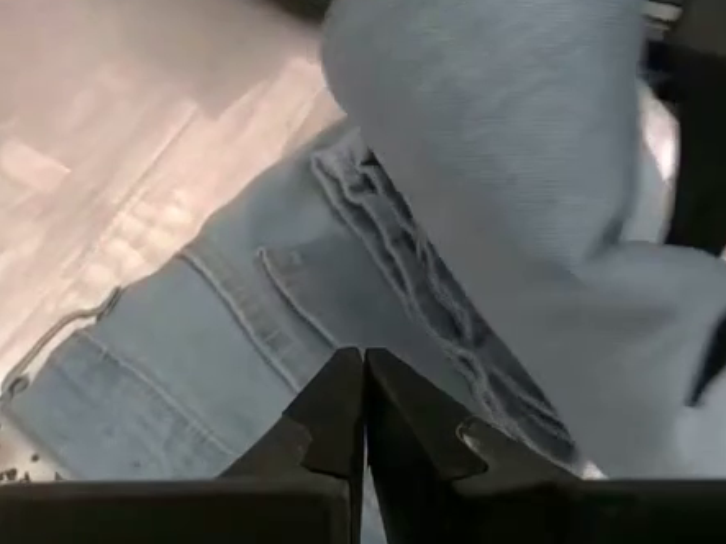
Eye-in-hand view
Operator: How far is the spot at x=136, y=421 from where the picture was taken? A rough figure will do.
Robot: 8 inches
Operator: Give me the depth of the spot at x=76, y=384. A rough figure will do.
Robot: 8 inches
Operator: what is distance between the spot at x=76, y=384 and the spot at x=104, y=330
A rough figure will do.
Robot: 1 inch
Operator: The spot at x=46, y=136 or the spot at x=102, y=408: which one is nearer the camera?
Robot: The spot at x=102, y=408
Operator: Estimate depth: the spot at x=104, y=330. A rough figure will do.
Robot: 9 inches
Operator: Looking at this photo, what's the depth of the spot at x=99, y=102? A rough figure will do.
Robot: 11 inches
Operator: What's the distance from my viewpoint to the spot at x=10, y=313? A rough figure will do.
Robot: 8 inches
